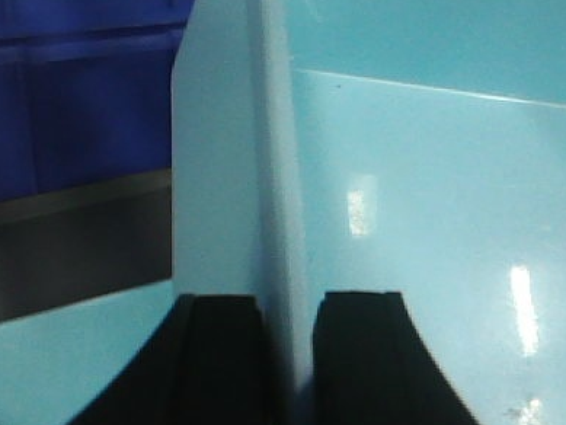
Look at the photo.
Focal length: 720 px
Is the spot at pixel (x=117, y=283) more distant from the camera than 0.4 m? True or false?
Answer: True.
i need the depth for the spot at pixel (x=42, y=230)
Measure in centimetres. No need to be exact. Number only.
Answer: 63
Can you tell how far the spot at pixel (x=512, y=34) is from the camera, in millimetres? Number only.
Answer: 223
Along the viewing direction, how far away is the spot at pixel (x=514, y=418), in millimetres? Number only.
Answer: 222
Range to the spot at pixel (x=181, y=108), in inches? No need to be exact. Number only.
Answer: 9
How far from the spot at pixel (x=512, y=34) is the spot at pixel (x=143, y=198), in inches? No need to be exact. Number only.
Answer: 20
